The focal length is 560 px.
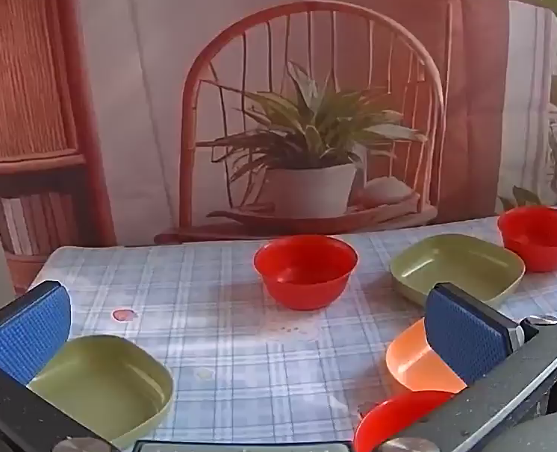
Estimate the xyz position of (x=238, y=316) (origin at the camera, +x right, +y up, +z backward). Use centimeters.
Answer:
(-4.4, -10.3, -62.8)

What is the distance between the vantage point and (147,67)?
771 millimetres

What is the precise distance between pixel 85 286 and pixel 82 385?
19.8 centimetres

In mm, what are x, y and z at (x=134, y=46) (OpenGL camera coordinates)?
(-206, 256, -755)

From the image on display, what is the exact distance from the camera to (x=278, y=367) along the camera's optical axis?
21.56 inches

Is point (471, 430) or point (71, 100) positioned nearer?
point (471, 430)

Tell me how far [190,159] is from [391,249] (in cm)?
33.0

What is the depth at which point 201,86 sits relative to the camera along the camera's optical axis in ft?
2.601

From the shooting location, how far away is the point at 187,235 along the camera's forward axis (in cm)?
90.4

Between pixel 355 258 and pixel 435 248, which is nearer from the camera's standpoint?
pixel 355 258

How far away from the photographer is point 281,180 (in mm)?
871

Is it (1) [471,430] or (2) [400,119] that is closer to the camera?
(1) [471,430]

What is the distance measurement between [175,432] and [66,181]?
1.645ft

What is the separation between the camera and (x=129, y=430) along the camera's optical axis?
455 mm

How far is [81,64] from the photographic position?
0.754 metres

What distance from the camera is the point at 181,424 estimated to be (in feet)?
1.568

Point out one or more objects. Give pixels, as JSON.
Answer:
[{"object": "orange plate", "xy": [419, 358]}]
